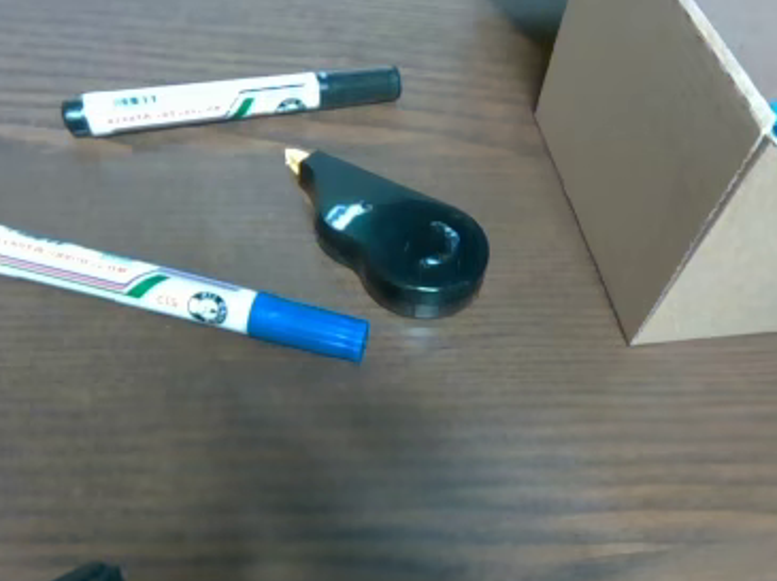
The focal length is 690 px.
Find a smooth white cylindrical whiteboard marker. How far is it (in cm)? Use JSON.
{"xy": [105, 113], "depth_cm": 26.9}
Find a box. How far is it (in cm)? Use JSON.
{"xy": [758, 230], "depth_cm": 21.0}
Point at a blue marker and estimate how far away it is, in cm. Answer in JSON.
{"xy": [137, 284], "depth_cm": 22.6}
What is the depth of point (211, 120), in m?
0.288
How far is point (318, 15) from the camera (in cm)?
34.9
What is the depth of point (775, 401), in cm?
25.6
